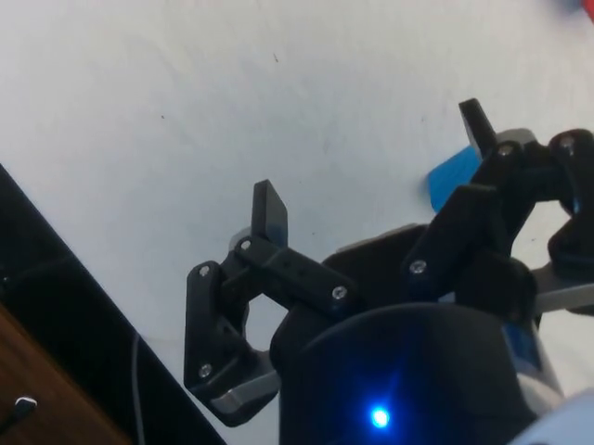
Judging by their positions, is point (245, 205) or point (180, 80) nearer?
point (180, 80)

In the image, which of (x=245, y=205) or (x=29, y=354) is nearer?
(x=245, y=205)

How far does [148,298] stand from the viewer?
637 mm

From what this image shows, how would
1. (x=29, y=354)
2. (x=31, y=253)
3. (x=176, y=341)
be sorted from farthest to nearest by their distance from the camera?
(x=29, y=354)
(x=31, y=253)
(x=176, y=341)

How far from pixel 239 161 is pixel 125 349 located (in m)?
0.434

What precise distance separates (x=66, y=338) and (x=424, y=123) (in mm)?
627

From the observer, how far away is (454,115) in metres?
0.440

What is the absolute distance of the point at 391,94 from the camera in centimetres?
43.5

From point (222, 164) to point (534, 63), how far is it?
0.260 metres

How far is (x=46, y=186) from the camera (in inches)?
21.41

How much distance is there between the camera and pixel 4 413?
0.890m

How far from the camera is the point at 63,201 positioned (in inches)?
21.81

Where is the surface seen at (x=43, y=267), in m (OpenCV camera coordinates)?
(-0.343, 0.047, 0.763)

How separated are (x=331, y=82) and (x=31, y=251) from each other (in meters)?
0.508

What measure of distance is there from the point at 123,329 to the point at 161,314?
0.137 meters

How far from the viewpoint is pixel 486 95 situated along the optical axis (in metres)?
0.426

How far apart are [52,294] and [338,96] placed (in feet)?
1.765

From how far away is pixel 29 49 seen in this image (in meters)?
0.449

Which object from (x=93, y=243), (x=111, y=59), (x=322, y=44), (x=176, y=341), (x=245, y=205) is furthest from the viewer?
(x=176, y=341)

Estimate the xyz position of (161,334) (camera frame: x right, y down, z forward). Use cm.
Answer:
(-16.4, 12.2, 67.9)

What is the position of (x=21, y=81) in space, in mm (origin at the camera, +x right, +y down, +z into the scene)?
(-228, -125, 470)

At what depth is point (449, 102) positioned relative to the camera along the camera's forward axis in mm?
433

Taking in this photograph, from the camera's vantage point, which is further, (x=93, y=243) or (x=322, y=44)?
(x=93, y=243)
